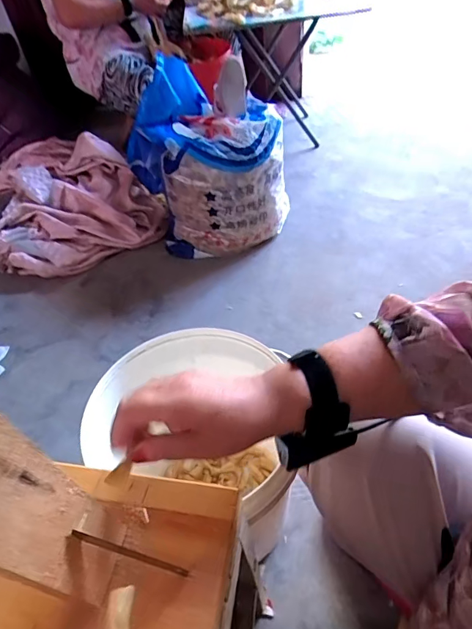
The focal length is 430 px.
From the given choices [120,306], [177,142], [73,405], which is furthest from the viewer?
[120,306]

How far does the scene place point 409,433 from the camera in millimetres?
407

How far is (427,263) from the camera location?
1246 mm

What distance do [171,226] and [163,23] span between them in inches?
31.71

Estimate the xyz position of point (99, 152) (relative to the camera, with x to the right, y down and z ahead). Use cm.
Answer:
(-45.1, -53.5, 148.0)

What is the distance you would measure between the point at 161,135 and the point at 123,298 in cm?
46.1

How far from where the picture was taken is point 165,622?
11.71 inches

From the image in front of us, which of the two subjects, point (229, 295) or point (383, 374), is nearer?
point (383, 374)

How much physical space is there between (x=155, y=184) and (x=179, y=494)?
1.27 metres

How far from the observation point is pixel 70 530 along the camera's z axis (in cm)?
26.8

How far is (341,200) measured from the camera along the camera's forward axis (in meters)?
1.52

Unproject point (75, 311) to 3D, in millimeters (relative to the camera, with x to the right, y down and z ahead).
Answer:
(-465, -8, 1274)

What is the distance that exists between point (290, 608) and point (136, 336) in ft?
2.39

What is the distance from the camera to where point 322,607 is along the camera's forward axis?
0.68 m

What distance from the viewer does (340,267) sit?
4.115 feet

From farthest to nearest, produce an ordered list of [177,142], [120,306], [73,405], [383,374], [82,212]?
[82,212] > [120,306] > [177,142] > [73,405] > [383,374]

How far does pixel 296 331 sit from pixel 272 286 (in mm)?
180

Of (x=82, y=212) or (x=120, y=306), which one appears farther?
(x=82, y=212)

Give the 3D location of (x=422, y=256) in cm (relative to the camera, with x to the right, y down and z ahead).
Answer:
(56.2, -17.5, 126.4)

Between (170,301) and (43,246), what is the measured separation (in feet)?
1.50

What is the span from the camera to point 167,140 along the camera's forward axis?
1148mm

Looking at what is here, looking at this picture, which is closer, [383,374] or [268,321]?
[383,374]

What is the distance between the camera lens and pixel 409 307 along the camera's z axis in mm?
337
